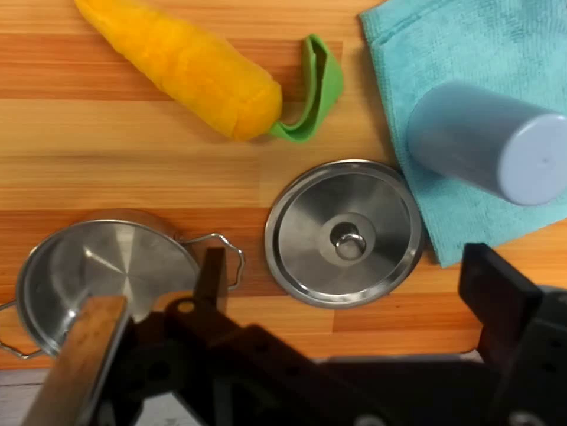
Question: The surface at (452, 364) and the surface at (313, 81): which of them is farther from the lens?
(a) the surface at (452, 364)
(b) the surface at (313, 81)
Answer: b

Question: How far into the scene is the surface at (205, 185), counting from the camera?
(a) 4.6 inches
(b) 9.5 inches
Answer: b

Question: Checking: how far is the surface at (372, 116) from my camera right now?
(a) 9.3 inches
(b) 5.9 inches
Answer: a

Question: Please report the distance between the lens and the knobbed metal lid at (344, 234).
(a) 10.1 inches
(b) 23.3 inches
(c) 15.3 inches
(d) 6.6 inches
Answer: a

